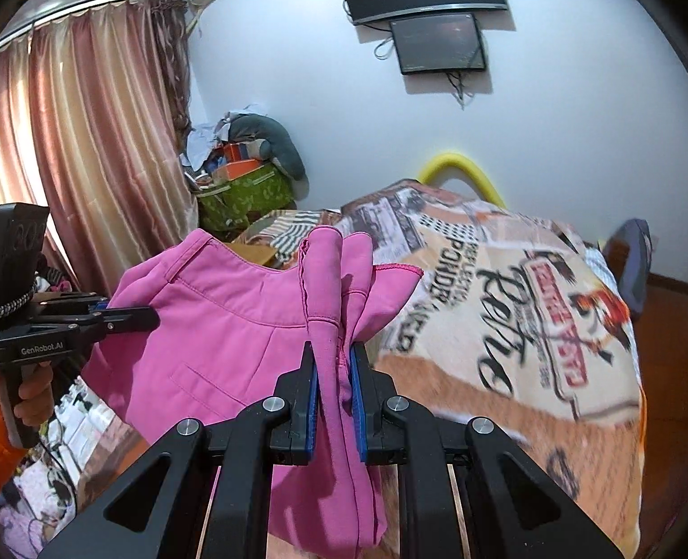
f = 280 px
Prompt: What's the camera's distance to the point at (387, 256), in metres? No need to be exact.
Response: 0.56 metres

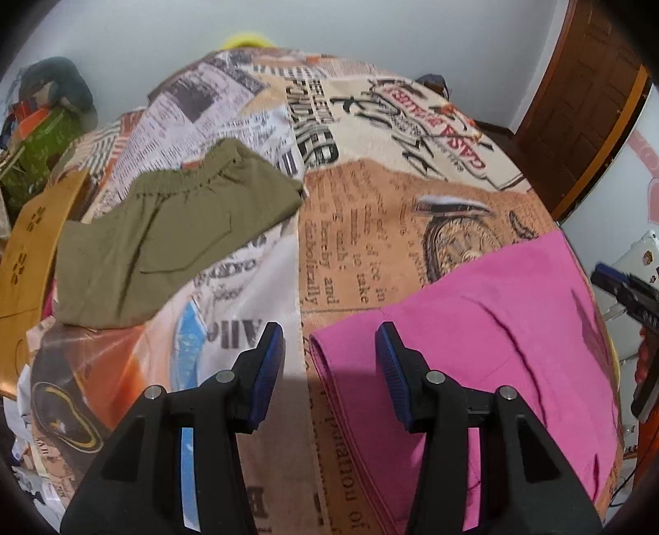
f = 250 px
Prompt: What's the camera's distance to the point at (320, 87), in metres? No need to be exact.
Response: 0.40 metres

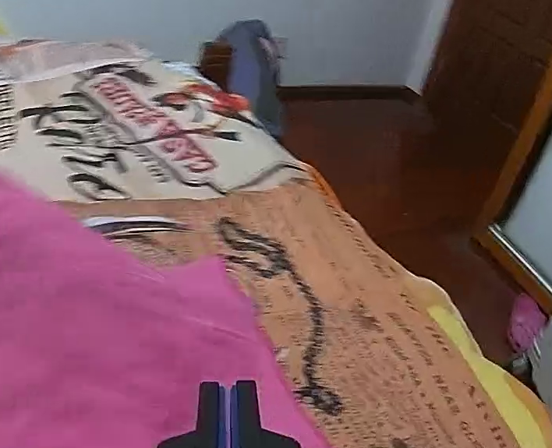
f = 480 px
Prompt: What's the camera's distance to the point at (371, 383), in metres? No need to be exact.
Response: 0.33 metres

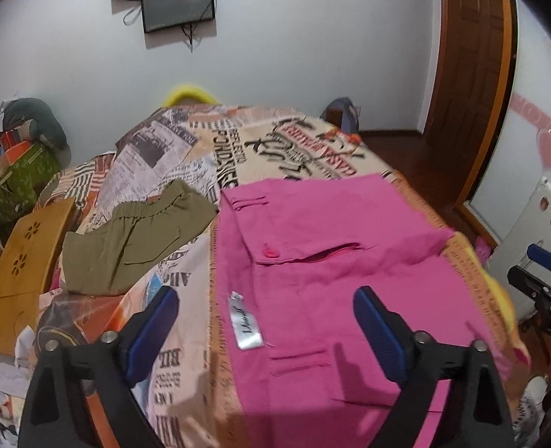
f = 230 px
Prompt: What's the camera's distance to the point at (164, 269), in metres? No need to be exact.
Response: 0.28 metres

